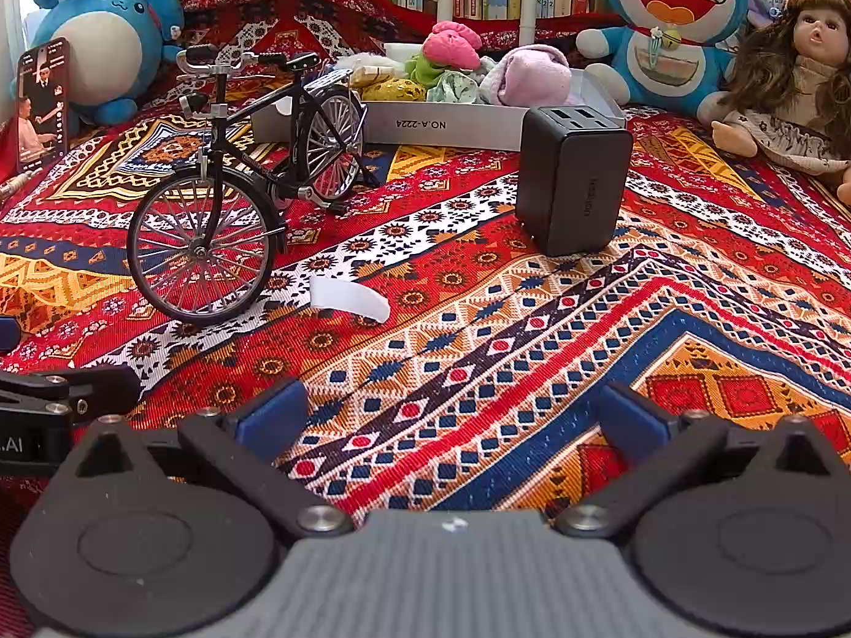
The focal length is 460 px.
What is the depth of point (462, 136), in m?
0.325
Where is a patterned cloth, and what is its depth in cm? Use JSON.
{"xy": [584, 364], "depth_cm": 16.7}
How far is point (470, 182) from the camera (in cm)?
28.8
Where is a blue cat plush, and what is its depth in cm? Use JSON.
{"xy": [669, 15], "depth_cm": 40.6}
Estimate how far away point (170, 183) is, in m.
0.156
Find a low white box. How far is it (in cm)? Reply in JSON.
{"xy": [449, 122], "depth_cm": 32.0}
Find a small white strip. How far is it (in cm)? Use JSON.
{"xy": [351, 302], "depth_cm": 18.0}
